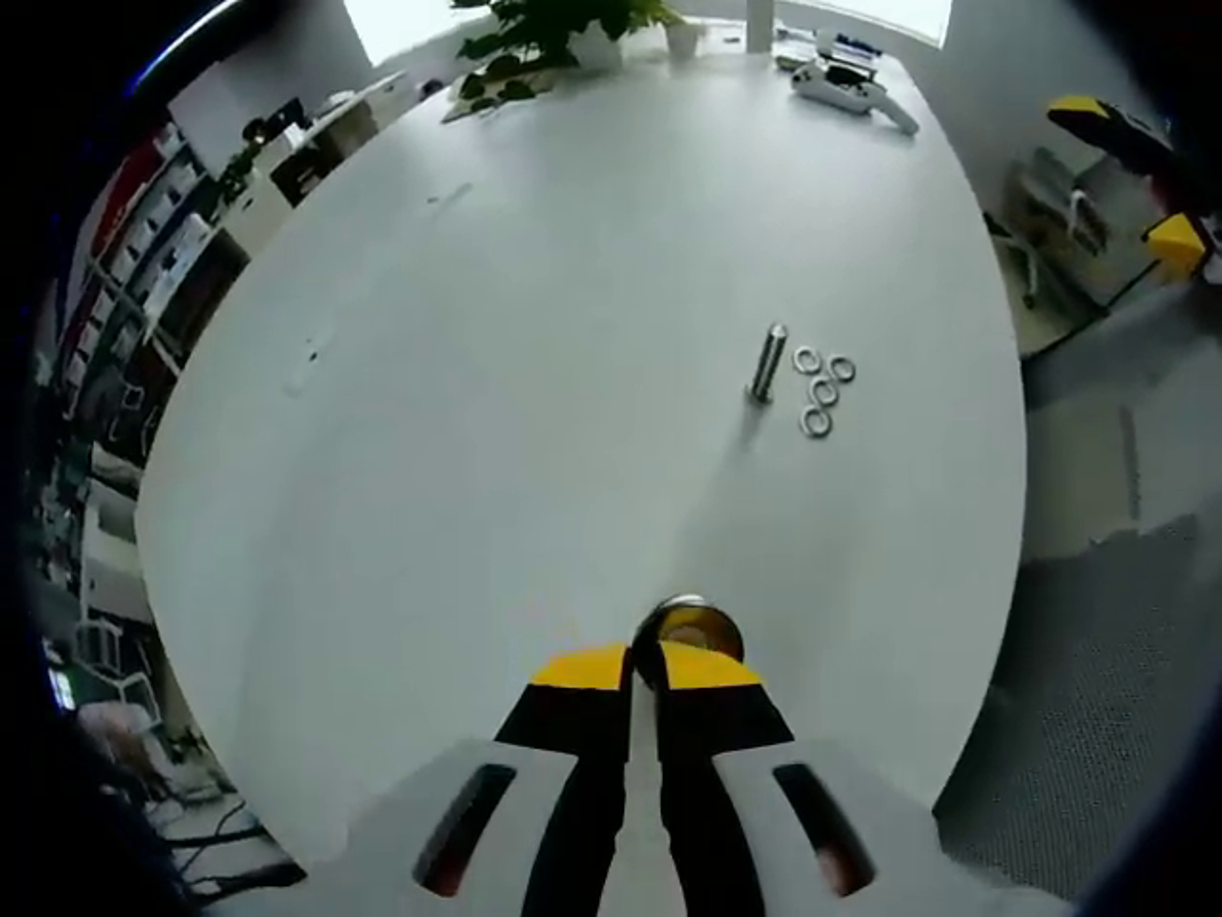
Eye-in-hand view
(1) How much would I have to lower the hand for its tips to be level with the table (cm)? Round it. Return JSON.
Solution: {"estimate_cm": 7}
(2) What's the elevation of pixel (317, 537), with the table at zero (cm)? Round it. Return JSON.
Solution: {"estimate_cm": 0}
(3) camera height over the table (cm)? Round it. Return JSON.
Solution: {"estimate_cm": 20}
